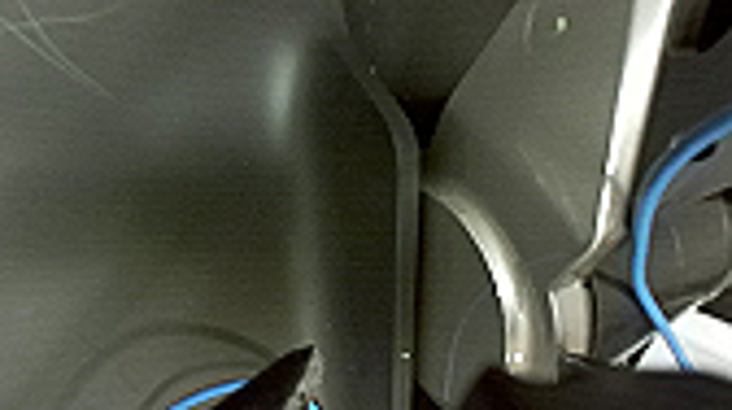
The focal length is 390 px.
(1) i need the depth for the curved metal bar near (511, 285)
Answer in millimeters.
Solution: The curved metal bar near (511, 285) has a depth from the camera of 137 mm.
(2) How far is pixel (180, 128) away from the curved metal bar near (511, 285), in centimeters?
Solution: Measured in 3D, the distance from pixel (180, 128) to the curved metal bar near (511, 285) is 13.4 cm.
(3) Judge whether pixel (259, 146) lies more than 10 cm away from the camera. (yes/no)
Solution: yes
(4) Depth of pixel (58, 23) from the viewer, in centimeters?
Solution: Pixel (58, 23) has a depth from the camera of 12.4 cm.
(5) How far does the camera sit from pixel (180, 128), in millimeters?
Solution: The depth of pixel (180, 128) is 147 mm.
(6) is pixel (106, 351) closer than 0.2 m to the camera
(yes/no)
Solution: yes
